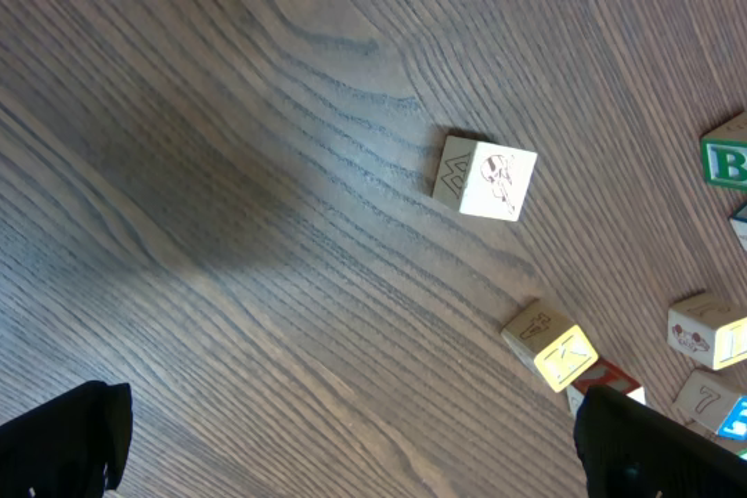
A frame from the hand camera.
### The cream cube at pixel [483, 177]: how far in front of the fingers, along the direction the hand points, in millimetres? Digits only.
113

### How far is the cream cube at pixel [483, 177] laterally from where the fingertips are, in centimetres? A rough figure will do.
right: 6

